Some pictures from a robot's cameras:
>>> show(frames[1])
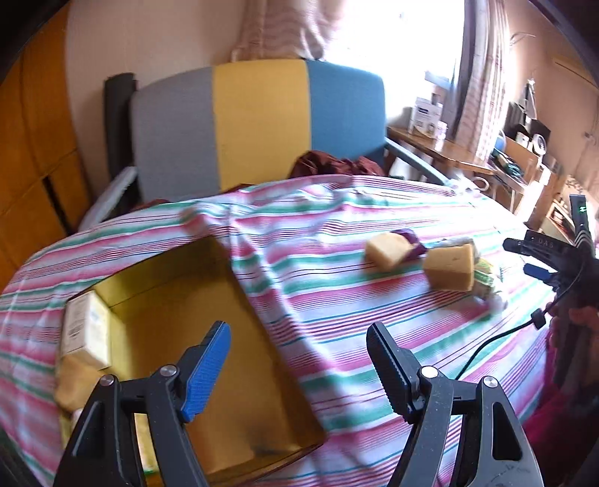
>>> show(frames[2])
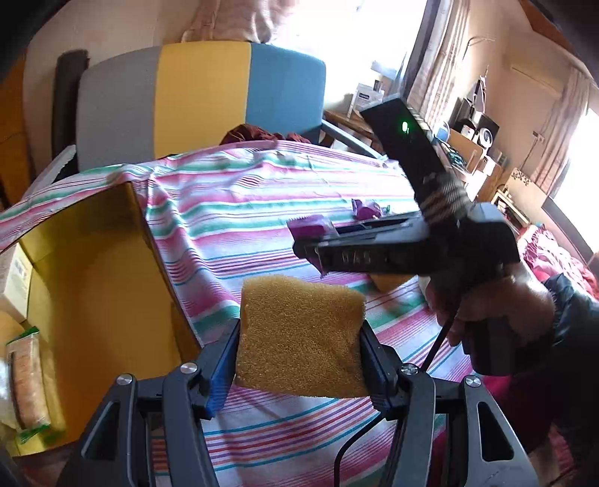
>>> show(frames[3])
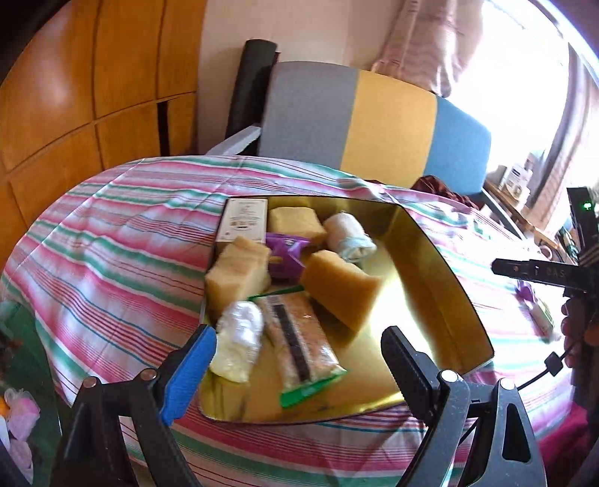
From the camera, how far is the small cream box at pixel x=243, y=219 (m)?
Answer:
0.263 metres
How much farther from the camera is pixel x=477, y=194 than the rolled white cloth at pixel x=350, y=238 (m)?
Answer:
0.586 metres
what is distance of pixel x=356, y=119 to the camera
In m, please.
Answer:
0.815 metres
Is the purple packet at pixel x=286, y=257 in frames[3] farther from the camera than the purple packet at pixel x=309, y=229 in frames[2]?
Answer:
yes
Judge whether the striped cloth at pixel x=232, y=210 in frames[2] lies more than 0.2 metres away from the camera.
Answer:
yes
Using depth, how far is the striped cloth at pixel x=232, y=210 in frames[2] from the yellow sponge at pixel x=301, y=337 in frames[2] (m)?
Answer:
0.258 metres
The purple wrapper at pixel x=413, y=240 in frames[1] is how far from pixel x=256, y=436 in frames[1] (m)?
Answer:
0.355 metres
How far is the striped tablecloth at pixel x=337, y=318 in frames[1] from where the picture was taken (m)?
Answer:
0.271 metres
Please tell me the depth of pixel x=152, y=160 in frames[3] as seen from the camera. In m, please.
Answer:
0.505 metres
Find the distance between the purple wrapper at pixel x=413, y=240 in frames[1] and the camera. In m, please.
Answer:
0.346 metres
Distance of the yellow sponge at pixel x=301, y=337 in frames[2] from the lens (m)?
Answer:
0.098 metres
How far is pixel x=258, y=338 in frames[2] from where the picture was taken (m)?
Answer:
0.098 metres
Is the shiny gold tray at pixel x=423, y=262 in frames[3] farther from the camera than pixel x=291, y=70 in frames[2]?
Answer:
no
